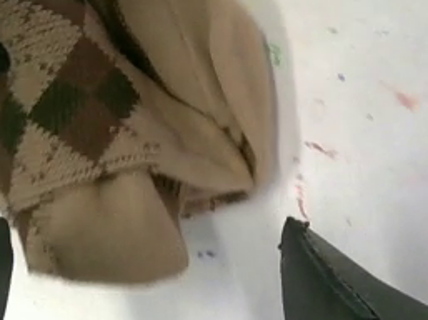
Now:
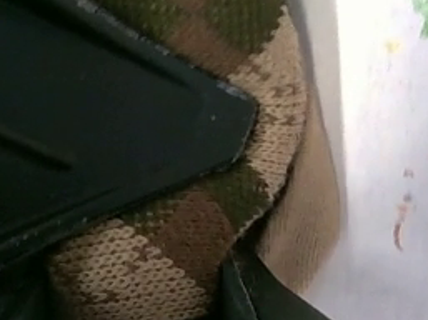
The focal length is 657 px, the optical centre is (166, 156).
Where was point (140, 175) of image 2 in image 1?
moved
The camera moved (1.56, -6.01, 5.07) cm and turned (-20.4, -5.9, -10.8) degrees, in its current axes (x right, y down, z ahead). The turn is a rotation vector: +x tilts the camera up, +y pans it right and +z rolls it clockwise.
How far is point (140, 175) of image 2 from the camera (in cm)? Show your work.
In image 1: it moved, so can't triangulate
Estimated depth ≈ 10.9 cm
